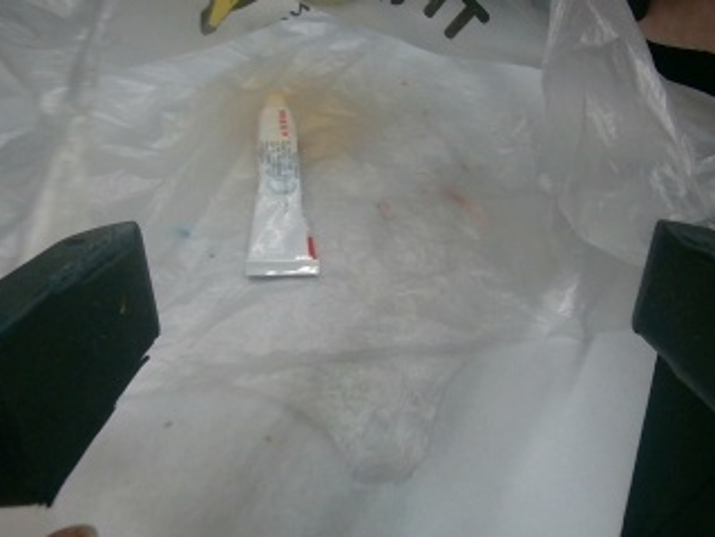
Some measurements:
more remote of the smooth white tube at (x=282, y=191) and the spot at (x=130, y=338) = The smooth white tube at (x=282, y=191)
farther object (the spot at (x=671, y=291) | the spot at (x=309, y=209)) = The spot at (x=309, y=209)
the spot at (x=161, y=276) distance to camera = 8.8 inches
